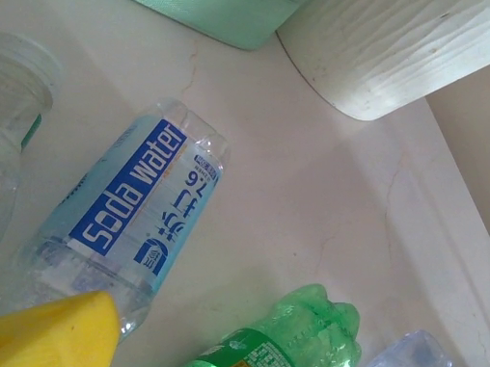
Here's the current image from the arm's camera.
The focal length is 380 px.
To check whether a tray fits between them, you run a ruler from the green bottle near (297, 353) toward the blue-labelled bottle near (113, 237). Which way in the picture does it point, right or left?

Left.

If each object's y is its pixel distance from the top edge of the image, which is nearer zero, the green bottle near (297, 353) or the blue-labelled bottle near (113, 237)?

The blue-labelled bottle.

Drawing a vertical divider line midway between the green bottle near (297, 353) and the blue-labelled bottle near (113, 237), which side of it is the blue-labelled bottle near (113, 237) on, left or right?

Left.

